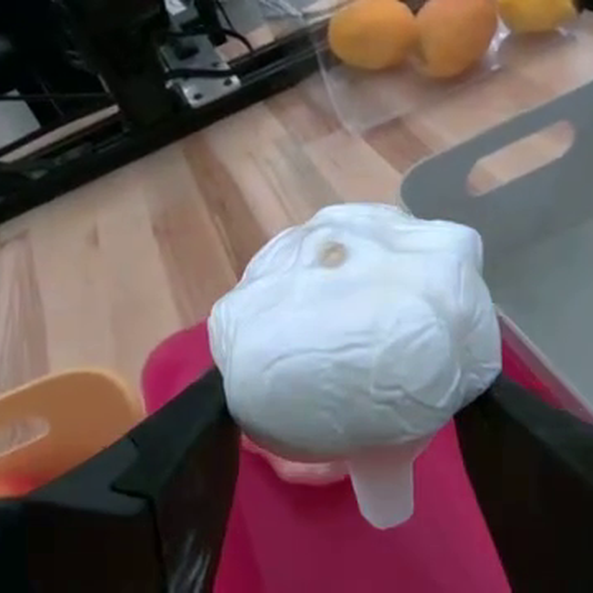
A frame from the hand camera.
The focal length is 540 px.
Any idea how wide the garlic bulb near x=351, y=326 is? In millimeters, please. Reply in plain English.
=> Looks like 47 mm.
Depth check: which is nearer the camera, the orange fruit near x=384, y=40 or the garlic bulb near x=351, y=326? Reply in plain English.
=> I'd say the garlic bulb.
